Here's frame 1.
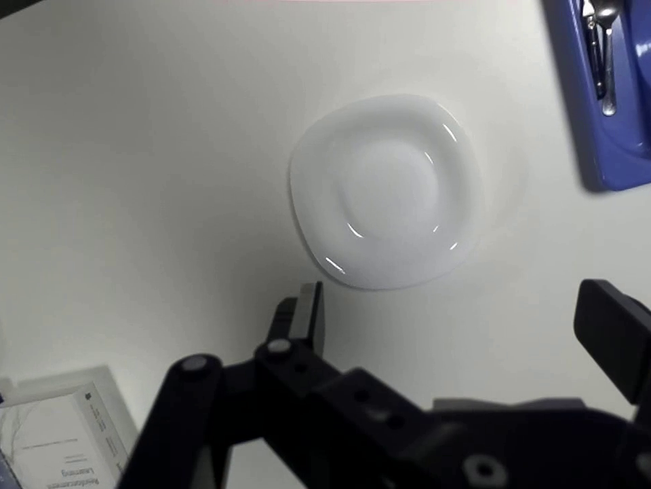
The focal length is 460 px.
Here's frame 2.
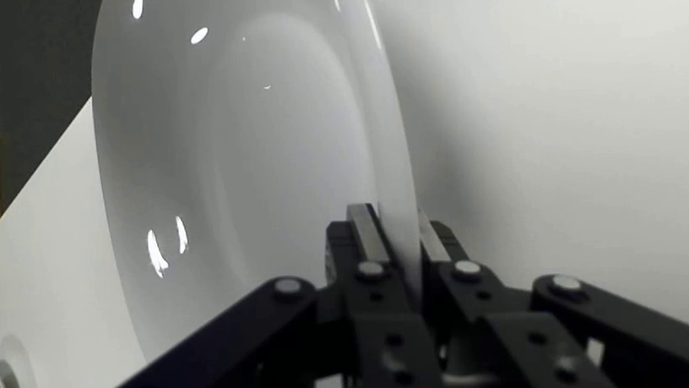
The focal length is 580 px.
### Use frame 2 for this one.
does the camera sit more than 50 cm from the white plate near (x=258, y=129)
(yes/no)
No.

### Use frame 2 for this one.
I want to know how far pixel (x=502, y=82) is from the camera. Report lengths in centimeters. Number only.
23.3

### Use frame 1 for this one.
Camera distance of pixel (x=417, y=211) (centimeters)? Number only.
54.6

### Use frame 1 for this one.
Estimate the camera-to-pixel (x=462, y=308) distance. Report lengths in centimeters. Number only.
56.9

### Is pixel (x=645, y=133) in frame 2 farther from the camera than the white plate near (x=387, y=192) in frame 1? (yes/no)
No.

